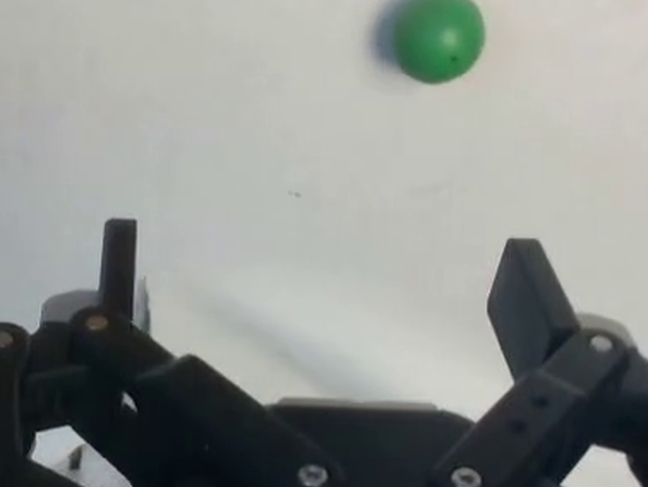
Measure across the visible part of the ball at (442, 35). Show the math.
Real span: about 4.2 cm
Endpoints: (393, 35), (484, 35)
Span in the image = 484 - 393 = 91 px
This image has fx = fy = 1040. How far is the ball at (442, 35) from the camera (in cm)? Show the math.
Depth = focal length * real span / span in the image = 1040 * 4.2 / 91 = 48.0 cm
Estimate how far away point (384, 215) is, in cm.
59.7
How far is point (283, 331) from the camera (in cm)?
64.9
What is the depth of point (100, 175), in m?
0.569
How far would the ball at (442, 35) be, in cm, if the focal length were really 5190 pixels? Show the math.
Depth = focal length * real span / span in the image = 5190 * 4.2 / 91 = 239.5 cm
